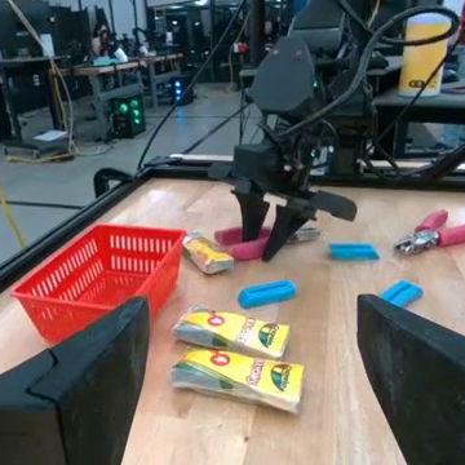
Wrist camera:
[request] on the wrist cam picture how far up or down is the yellow crayon pack near (212, 372) from where the fingers aim
[reply] You need 14.0 centimeters down.
[request] Can you tell me the distance from the gripper's fingers to the blue eraser near (278, 291)?
[reply] Close to 31.6 centimeters.
[request] Whether the yellow crayon pack near (212, 372) is to the gripper's right.
[reply] No
